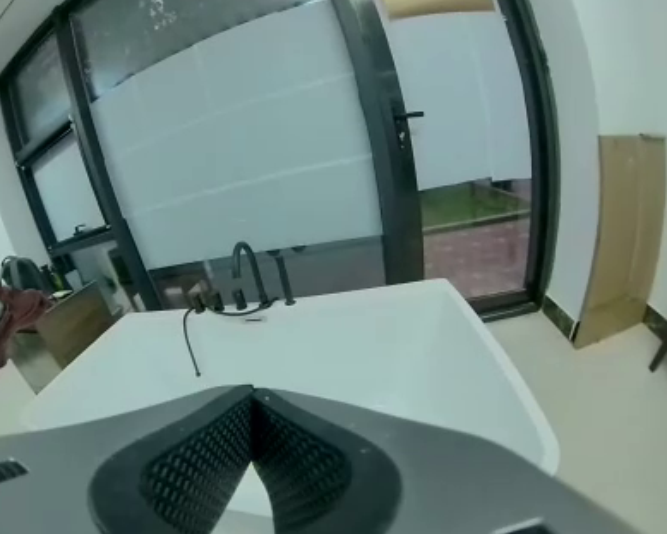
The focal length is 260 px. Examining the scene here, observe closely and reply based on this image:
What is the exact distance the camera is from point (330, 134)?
3.790 ft

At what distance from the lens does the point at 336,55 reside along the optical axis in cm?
100.7

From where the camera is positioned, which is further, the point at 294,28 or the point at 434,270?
the point at 434,270

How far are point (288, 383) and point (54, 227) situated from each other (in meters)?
2.239

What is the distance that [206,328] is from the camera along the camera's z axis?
954mm

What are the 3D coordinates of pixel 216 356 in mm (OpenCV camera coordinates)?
(-472, 384, 980)

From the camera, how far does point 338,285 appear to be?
1476mm

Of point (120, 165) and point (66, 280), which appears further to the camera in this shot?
point (120, 165)

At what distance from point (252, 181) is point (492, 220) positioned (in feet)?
4.082

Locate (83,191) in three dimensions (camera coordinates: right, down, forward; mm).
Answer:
(-1675, -537, 1200)

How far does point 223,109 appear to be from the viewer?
108.4 centimetres

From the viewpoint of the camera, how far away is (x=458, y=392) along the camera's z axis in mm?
744

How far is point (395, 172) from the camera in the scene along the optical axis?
46.60 inches

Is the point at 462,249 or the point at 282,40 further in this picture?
the point at 462,249

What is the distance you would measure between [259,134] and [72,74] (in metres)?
1.336

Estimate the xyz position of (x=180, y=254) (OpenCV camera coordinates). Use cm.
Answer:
(-93.0, -7.3, 140.7)

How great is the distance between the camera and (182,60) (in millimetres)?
958

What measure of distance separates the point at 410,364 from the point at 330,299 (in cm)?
39.1

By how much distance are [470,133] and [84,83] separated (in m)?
2.216

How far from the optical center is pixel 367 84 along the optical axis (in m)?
1.026

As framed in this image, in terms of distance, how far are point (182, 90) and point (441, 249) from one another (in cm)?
158.2
